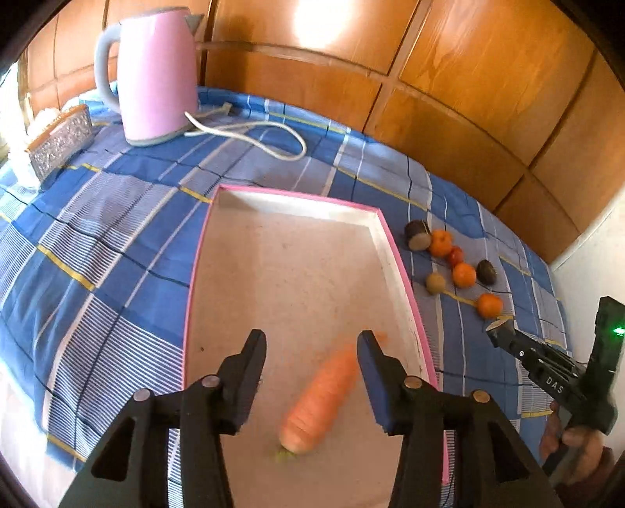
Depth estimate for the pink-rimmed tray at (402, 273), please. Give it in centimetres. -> Somewhere near 22.5 cm.
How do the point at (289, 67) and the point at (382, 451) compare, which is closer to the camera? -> That would be the point at (382, 451).
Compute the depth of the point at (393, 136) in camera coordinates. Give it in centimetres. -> 41.0 cm.
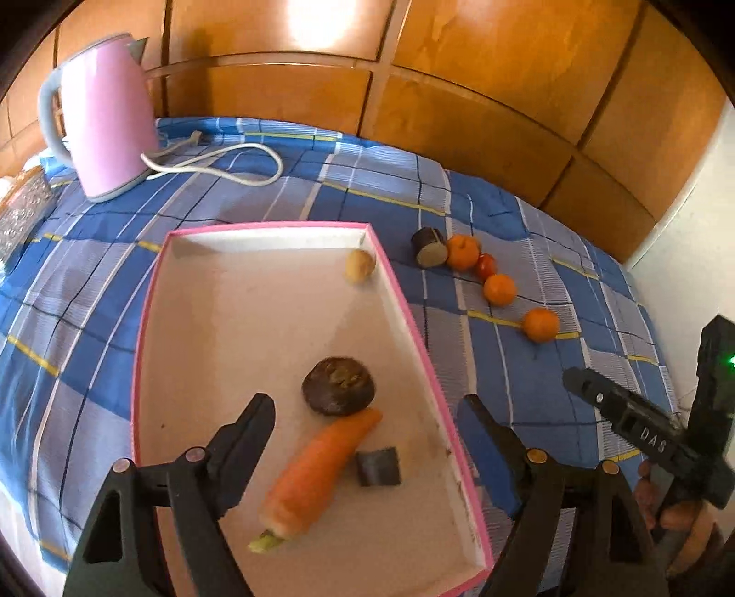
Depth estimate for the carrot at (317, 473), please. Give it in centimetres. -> Somewhere near 12.9 cm.
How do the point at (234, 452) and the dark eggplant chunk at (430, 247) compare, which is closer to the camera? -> That would be the point at (234, 452).
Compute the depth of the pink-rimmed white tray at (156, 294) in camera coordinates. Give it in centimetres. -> 16.4 cm.
